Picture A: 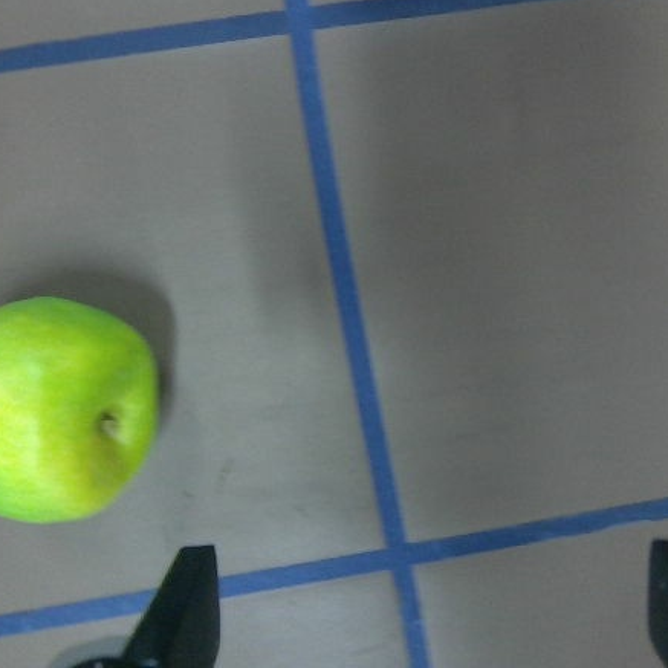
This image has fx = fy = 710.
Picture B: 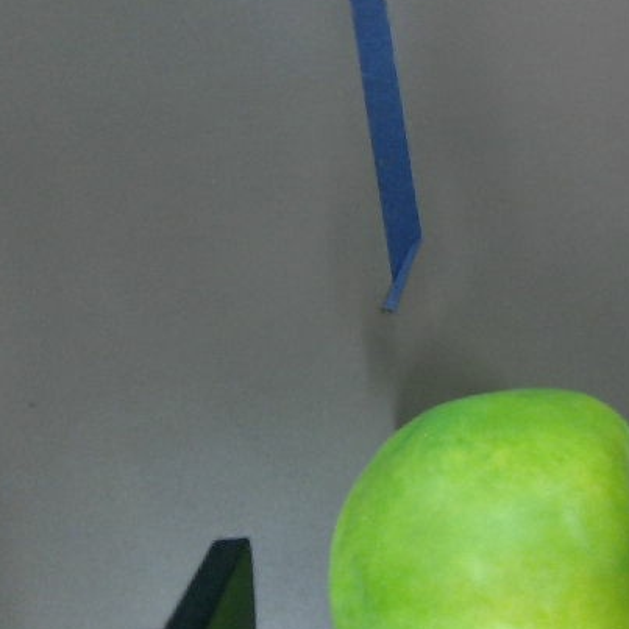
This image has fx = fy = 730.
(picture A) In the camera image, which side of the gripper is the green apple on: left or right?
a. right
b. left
b
